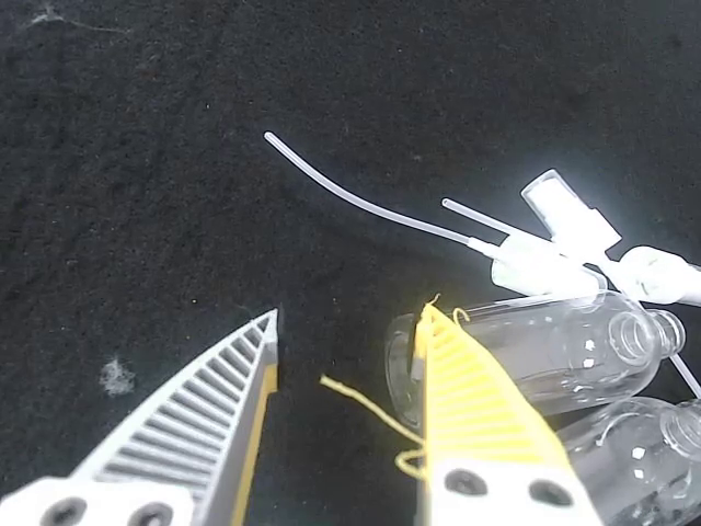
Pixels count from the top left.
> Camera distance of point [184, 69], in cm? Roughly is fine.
22cm
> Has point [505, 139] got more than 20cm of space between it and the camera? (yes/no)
Yes
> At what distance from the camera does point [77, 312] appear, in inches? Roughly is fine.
7in
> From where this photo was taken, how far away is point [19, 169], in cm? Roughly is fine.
19cm
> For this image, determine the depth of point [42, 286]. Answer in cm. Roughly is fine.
18cm
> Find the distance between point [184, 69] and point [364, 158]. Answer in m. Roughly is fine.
0.09m
